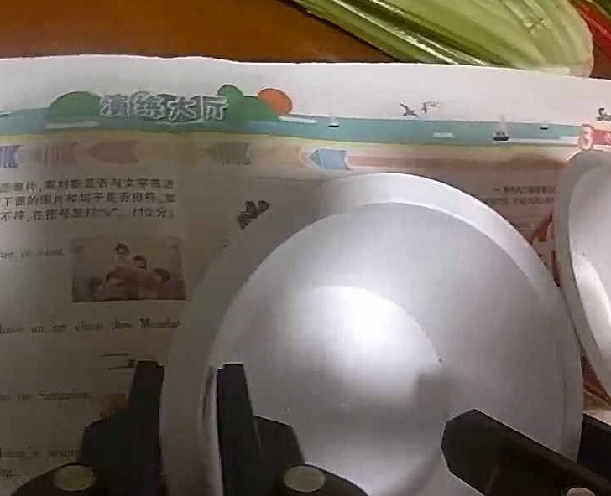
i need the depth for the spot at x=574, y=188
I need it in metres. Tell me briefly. The depth of the spot at x=574, y=188 is 0.168 m.
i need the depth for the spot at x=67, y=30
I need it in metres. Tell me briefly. The depth of the spot at x=67, y=30 is 0.181 m.
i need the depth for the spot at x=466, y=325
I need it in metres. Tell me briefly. The depth of the spot at x=466, y=325 is 0.151 m.
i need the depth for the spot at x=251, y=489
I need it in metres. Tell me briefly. The depth of the spot at x=251, y=489 is 0.079 m.
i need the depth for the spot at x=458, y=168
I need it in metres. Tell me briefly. The depth of the spot at x=458, y=168 is 0.220 m.
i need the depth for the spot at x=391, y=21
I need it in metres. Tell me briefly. The depth of the spot at x=391, y=21 is 0.218 m.
